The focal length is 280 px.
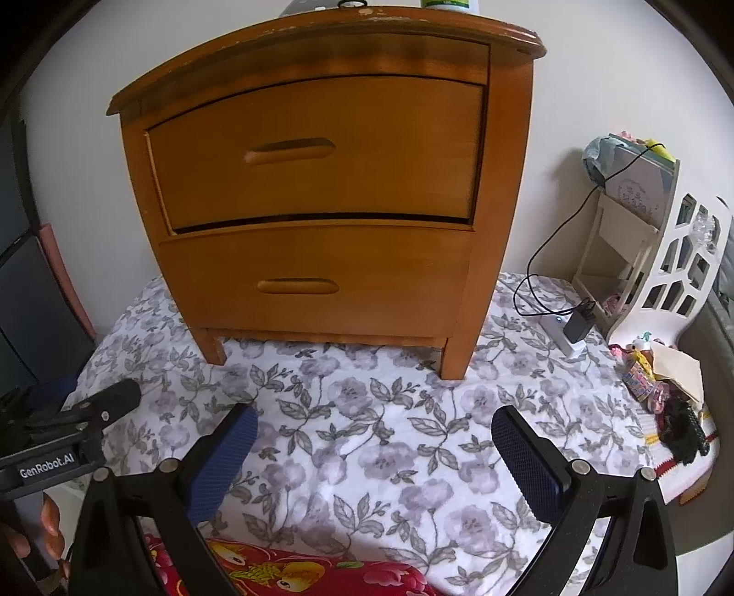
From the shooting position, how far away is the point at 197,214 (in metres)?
0.283

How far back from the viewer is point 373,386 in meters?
0.443

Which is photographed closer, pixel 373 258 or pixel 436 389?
pixel 373 258

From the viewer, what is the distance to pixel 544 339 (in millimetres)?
505

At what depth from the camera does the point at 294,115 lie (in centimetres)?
21.1

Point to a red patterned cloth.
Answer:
(312,569)

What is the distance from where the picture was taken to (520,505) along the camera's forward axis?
285 millimetres

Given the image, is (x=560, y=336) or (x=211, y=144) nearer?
(x=211, y=144)

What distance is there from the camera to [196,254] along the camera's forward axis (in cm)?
29.8

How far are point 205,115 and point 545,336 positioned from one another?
67.5cm

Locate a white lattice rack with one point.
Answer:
(661, 274)

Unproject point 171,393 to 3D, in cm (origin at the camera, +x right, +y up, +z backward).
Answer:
(-37.2, -13.2, -41.5)

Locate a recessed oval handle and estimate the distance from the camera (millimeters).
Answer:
(298, 287), 324 millimeters

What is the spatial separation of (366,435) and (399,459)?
60 mm

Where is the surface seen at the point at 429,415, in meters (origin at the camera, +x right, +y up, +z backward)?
(0.087, -0.139, -0.403)

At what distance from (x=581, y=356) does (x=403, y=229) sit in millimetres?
480

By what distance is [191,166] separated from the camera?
0.240m

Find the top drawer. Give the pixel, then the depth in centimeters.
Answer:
[317, 151], 23.9 centimeters

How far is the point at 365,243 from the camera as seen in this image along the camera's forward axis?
281 mm

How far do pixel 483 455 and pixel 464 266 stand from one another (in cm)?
26.3

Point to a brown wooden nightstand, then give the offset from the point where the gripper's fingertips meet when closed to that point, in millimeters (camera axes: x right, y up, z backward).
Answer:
(320, 183), offset (-54, 180, -132)

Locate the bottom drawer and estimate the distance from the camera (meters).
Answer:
[317, 274], 0.310 meters
